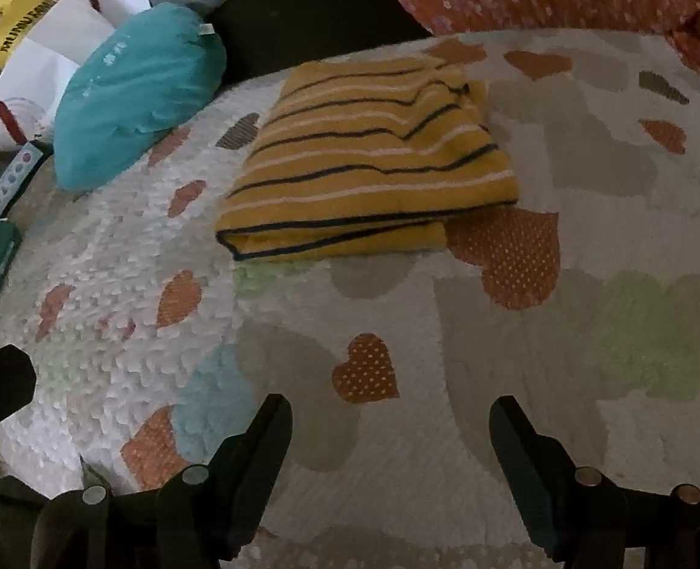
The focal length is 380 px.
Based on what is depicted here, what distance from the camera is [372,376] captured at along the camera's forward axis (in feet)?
0.739

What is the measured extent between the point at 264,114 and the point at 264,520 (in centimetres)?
48.5

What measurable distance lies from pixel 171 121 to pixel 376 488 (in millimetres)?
612

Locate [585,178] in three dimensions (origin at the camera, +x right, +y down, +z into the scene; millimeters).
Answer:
(199, -95, 266)

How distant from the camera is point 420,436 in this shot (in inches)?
7.73

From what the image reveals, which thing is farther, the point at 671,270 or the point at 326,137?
the point at 326,137

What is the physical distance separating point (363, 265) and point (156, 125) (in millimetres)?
489

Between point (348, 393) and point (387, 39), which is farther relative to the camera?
point (387, 39)

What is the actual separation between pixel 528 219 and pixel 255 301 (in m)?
0.220

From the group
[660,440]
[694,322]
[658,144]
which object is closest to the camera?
[660,440]

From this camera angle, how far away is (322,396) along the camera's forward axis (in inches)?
8.96

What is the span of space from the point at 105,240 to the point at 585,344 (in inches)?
22.13

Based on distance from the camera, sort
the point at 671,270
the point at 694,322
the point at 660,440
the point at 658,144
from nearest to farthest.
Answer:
the point at 660,440
the point at 694,322
the point at 671,270
the point at 658,144

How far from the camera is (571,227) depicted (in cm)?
24.4

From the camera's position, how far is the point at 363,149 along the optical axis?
0.894ft

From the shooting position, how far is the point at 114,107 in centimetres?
47.7

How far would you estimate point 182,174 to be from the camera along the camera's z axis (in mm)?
472

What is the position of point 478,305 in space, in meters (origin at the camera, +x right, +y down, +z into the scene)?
(0.083, 0.013, 0.232)

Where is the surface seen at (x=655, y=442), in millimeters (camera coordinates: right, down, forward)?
(173, 90, 147)

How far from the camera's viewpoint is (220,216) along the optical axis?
279 mm

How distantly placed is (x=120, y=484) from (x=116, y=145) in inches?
20.22

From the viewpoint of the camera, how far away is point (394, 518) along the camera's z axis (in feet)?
0.577

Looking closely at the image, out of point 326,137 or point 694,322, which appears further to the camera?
point 326,137
